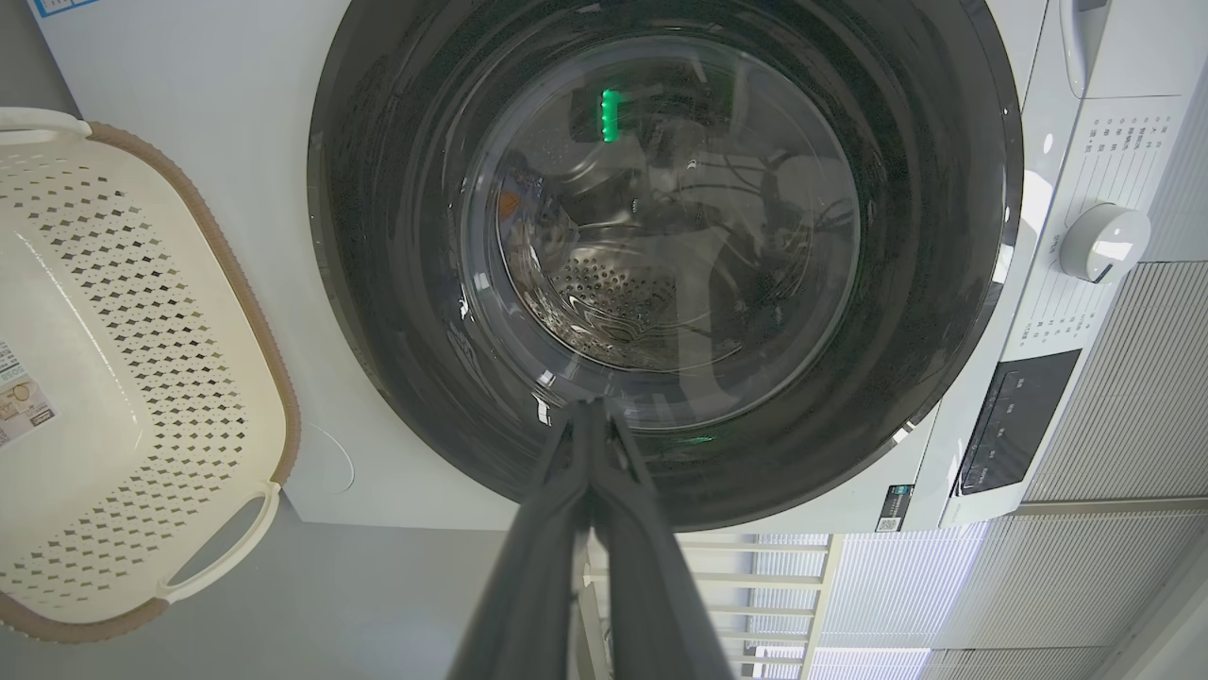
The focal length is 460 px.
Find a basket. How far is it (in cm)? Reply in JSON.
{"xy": [148, 407], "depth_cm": 36.6}
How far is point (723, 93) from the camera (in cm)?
28.2
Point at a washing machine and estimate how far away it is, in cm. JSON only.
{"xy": [706, 211], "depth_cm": 32.6}
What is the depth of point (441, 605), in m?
0.848
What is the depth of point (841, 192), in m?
0.288
